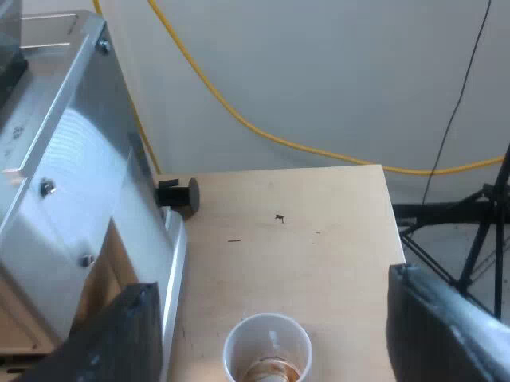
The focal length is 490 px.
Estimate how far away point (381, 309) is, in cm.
57.1
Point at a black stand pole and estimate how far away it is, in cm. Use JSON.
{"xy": [488, 212], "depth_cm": 120.3}
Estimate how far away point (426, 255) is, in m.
1.45
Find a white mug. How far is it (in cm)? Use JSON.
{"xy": [268, 348], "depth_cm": 50.4}
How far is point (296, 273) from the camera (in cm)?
61.6
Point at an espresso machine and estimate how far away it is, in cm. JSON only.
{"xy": [88, 231], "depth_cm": 35.4}
